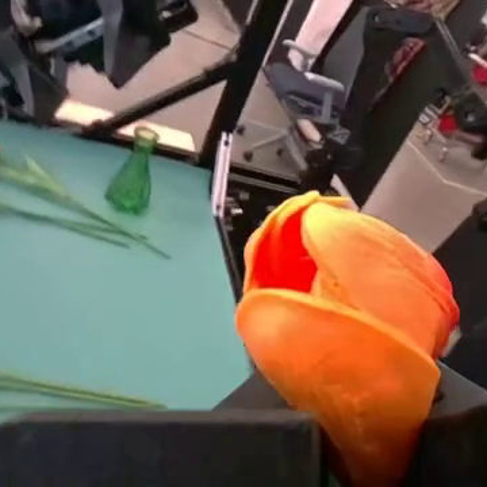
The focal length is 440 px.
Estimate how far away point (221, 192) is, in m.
0.780
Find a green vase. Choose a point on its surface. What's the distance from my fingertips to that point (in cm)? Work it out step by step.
Where the fingertips would meet: pixel (341, 324), depth ≈ 11.0 cm
Green vase: pixel (133, 172), depth ≈ 64.6 cm
Ahead = object depth − fingertip depth = 64.6 − 11.0 = 53.6 cm
Right of the fingertips ≈ -25.7 cm
Down from the fingertips ≈ -13.0 cm
Total distance = √(ahead² + right² + down²) = √(53.6² + (-25.7)² + (-13.0)²) = 60.8 cm
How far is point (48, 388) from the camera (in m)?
0.420
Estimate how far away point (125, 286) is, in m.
0.561
